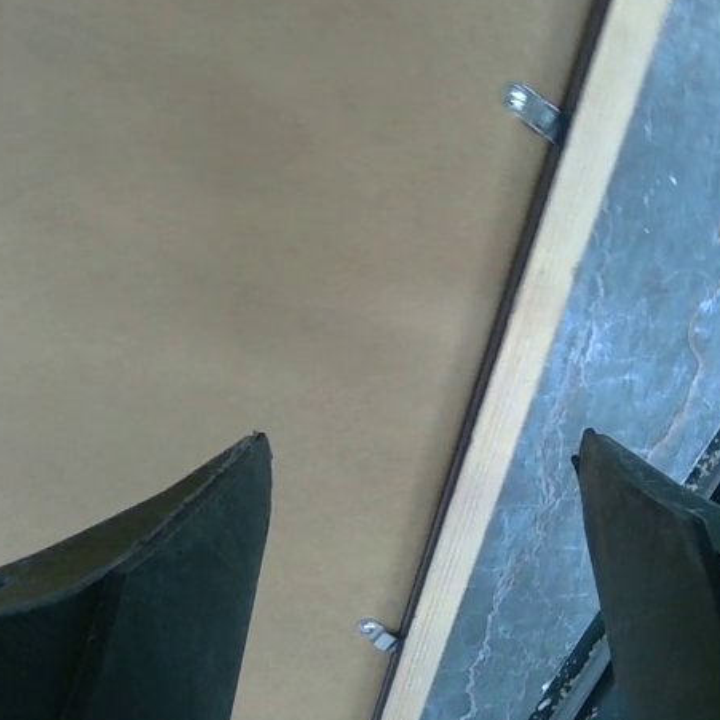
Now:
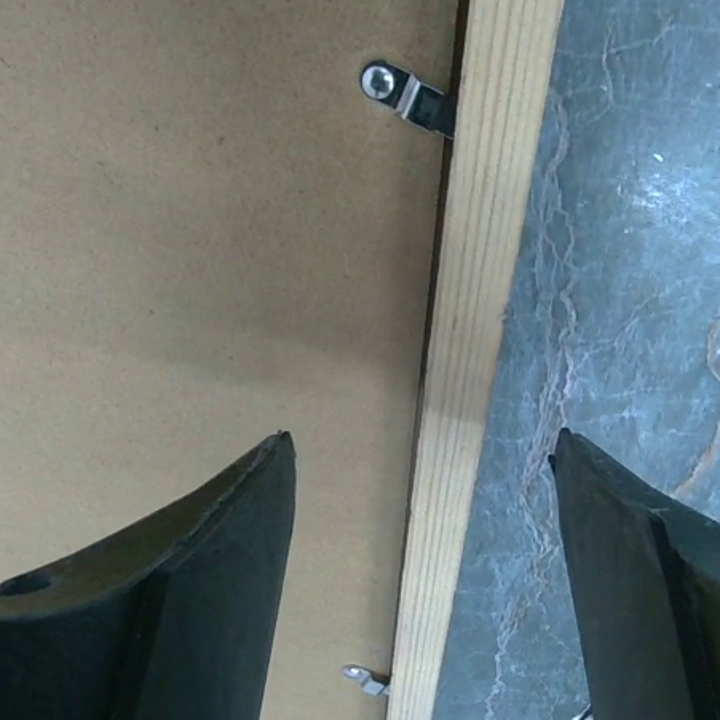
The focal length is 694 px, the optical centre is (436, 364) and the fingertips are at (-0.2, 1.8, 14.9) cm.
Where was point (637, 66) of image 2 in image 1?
[668, 117]
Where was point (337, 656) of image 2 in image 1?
[357, 609]
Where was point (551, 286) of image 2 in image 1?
[590, 268]
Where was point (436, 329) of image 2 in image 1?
[528, 277]
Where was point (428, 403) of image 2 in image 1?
[498, 347]
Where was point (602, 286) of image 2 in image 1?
[625, 270]
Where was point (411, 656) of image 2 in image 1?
[427, 616]
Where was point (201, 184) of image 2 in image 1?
[369, 152]
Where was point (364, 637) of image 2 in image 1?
[387, 586]
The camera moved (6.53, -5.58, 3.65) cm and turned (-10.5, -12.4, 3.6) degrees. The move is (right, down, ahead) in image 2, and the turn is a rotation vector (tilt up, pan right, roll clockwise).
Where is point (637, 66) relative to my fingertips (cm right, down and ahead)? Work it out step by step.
In image 1: (668, 117)
Lens distortion: small
With the camera's turn undone = (668, 117) rotated by (10.5, 12.4, -3.6) degrees = (860, -99)
Parallax in x = 860 - 637 = 223 px
Pixels from centre = 860 - 436 = 424 px
Depth = (focal length · move right - pixels from centre · move ahead) / parallax = (694 · 6.53 - 424 · 3.65) / 223 = (4531.82 - 1547.6) / 223 = 2984.22 / 223 = 13.4 cm
Right of the camera = (x - centre x) · depth / focal length = (637 - 436) · 13.4 / 694 = 3.9 cm
Down from the camera = (y - centre y) · depth / focal length = (66 - 364) · 13.4 / 694 = -5.8 cm
From the fingertips = (right, down, depth) - fingertips = (3.9, -5.8, 13.4) - (-0.2, 1.8, 14.9) = (4.1, -7.6, -1.5) cm
Between the fingers? no
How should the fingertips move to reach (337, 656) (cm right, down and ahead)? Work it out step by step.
In image 1: (357, 609)
Lens distortion: small
With the camera's turn undone = (357, 609) rotated by (10.5, 12.4, -3.6) degrees = (519, 473)
Parallax in y = 473 - 656 = -183 px
Pixels from centre = 473 - 364 = 109 px
Depth = (focal length · move down - pixels from centre · move ahead) / parallax = (694 · (-5.58) - 109 · 3.65) / (-183) = (-3872.52 - 397.85) / (-183) = -4270.37 / (-183) = 23.3 cm
Right of the camera = (x - centre x) · depth / focal length = (337 - 436) · 23.3 / 694 = -3.3 cm
Down from the camera = (y - centre y) · depth / focal length = (656 - 364) · 23.3 / 694 = 9.8 cm
From the fingertips = (right, down, depth) - fingertips = (-3.3, 9.8, 23.3) - (-0.2, 1.8, 14.9) = (-3.1, 8.0, 8.4) cm
Between the fingers? no
